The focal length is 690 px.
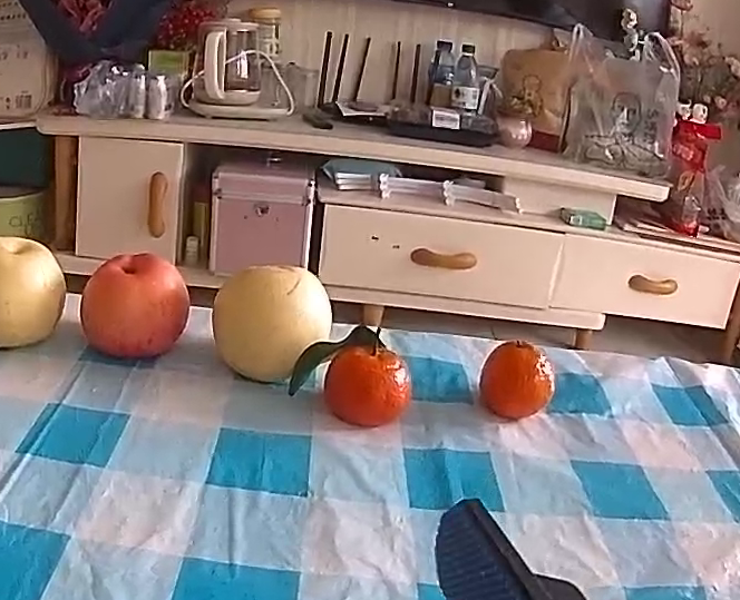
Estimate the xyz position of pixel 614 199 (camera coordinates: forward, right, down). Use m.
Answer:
(1.542, 0.590, -0.234)

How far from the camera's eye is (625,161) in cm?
150.3

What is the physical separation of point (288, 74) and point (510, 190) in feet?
1.972

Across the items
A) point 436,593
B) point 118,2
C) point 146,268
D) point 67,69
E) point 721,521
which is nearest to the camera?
point 436,593

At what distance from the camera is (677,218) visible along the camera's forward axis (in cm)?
154.5

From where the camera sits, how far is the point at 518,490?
15.15 inches

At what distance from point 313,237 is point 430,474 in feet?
3.710

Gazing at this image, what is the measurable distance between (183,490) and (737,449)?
0.400 meters

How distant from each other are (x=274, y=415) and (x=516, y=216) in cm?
118.8

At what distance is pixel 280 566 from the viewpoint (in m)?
0.302

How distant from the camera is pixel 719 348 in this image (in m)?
1.709

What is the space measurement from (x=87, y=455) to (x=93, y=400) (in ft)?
0.197

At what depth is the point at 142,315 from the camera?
1.429ft

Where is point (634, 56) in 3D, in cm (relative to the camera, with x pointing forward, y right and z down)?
(147.3, 65.8, -56.4)

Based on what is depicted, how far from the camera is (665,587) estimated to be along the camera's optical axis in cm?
32.0

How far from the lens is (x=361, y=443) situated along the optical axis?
16.01 inches

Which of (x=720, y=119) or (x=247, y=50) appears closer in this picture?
(x=247, y=50)

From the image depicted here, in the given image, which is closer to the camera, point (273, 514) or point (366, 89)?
point (273, 514)

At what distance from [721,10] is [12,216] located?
1.959 meters

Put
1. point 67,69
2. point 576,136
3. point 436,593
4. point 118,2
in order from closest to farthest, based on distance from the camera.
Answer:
point 436,593, point 118,2, point 67,69, point 576,136

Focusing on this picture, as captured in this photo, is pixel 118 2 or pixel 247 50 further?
pixel 247 50

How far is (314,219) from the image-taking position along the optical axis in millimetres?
1469

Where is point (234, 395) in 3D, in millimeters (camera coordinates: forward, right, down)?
(432, -87, 62)
